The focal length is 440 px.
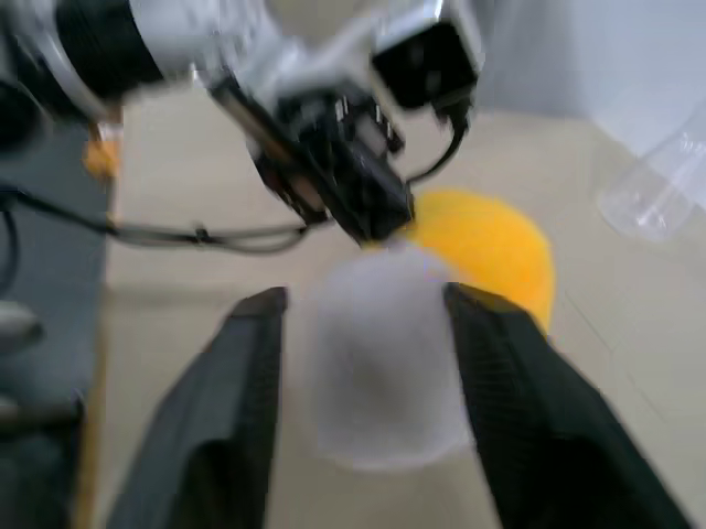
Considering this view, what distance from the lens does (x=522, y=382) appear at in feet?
0.211

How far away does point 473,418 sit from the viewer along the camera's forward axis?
3.35 inches

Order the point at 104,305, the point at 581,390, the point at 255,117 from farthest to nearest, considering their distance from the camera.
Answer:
the point at 104,305
the point at 255,117
the point at 581,390

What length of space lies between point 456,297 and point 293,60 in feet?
0.524

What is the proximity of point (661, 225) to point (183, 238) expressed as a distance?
547 mm

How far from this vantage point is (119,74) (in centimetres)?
21.5

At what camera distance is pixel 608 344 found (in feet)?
1.186

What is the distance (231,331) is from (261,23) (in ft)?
0.628

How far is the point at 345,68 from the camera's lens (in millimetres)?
198

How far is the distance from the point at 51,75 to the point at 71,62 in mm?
13

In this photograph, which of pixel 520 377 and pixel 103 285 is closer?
pixel 520 377

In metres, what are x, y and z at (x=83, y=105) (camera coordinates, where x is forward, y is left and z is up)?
(0.222, 0.134, 0.081)

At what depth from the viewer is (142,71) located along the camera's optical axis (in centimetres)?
21.6

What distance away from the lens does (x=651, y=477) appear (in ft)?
0.191

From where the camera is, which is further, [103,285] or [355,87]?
[103,285]

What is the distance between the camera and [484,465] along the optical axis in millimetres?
81

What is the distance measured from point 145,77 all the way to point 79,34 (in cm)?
3.1

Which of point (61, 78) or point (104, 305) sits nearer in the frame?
point (61, 78)

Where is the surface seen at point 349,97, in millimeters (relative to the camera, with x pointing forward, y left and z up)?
(196, -2, 75)

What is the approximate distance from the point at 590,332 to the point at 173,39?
0.374 metres

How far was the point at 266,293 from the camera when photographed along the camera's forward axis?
9.4 cm

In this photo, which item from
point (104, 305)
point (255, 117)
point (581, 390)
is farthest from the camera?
point (104, 305)

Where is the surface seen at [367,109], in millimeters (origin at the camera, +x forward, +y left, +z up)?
(202, -11, 71)
